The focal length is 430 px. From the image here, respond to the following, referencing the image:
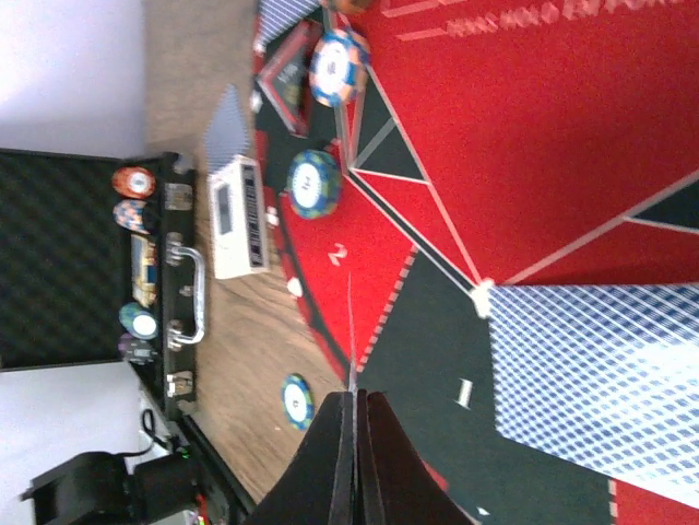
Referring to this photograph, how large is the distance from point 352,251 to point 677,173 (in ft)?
0.520

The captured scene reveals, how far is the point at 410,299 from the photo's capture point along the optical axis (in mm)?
216

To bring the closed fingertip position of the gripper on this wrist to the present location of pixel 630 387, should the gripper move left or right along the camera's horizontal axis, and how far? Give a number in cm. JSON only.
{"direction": "right", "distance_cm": 9.1}

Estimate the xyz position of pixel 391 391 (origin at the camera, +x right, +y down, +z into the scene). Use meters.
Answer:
(0.024, 0.069, 0.230)

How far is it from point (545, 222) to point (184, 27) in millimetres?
466

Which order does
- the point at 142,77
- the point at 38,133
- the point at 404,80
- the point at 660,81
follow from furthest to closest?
the point at 142,77 > the point at 38,133 > the point at 404,80 > the point at 660,81

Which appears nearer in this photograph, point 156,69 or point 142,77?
point 156,69

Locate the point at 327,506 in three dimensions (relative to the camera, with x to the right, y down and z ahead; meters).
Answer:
(-0.002, 0.030, 0.051)

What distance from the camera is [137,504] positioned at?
0.079 meters

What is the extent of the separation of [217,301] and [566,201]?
0.351m

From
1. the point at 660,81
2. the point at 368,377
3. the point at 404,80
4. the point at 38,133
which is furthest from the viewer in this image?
the point at 38,133

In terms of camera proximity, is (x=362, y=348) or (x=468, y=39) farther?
(x=362, y=348)

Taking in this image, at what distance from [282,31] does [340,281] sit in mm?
181

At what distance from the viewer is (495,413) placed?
180mm

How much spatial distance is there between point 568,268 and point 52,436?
0.803 metres

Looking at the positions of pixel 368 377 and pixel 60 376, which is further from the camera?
pixel 60 376

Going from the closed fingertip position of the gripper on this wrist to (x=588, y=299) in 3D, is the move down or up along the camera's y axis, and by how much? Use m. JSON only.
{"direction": "up", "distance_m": 0.022}

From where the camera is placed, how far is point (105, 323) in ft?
2.050

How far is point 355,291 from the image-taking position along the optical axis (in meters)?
0.250

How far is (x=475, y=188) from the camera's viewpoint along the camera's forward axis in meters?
0.182

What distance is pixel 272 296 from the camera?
0.335 metres

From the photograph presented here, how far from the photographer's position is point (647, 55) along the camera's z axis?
131 millimetres

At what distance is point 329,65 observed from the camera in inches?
9.51

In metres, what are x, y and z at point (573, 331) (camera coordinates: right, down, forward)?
(0.081, 0.025, 0.152)

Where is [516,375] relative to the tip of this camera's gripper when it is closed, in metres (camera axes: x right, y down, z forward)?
(0.066, 0.011, 0.075)

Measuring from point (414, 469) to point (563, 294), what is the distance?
0.117 metres

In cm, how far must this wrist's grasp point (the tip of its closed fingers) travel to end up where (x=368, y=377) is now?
15.3
